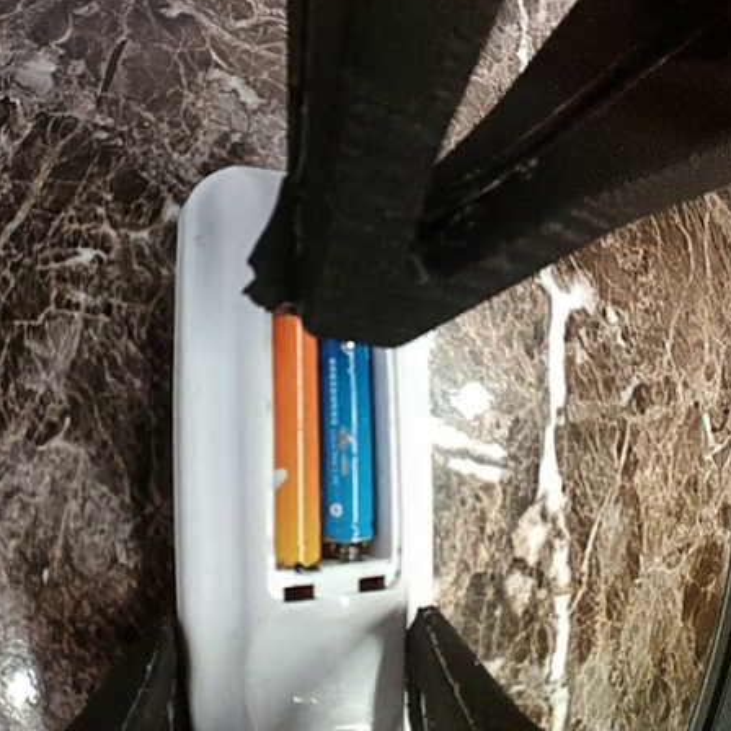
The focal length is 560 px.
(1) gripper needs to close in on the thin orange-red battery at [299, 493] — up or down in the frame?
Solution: up
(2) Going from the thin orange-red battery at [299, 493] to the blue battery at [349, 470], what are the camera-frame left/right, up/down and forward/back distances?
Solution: 0.9 centimeters right, 0.3 centimeters up and 0.3 centimeters forward
